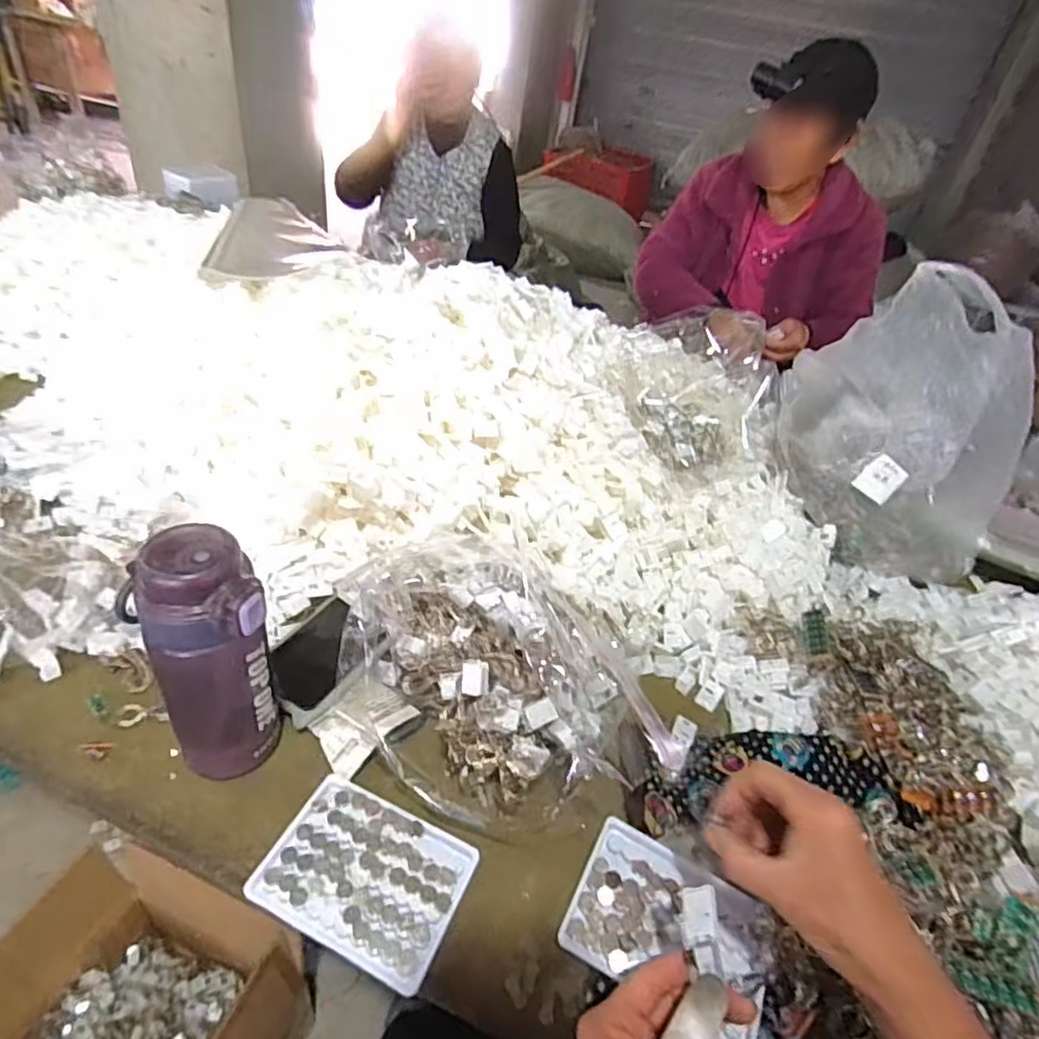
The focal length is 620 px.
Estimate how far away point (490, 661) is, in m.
0.495
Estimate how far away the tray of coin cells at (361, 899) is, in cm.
42.8
